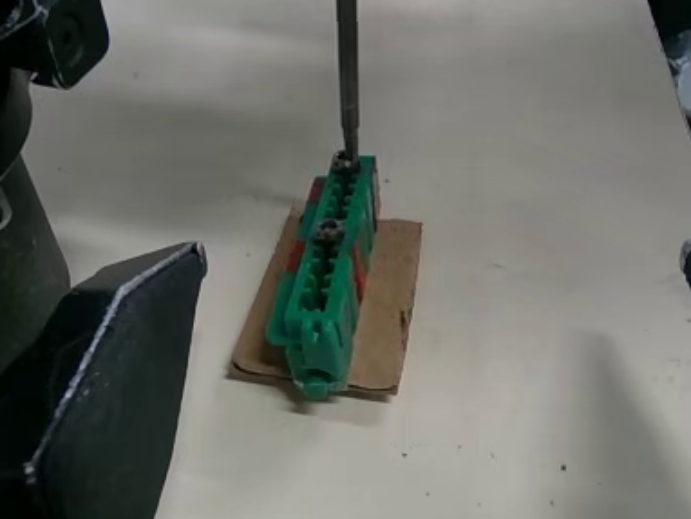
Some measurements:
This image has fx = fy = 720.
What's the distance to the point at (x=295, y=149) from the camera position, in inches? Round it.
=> 6
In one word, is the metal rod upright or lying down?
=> Upright
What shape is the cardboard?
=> Roughly rectangular
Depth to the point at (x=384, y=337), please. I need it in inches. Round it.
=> 5
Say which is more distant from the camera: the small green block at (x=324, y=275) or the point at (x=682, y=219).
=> point at (x=682, y=219)
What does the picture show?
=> A thin metal rod touches the far end of a green plastic part with red sections, which sits on a piece of brown cardboard on a pale surface.
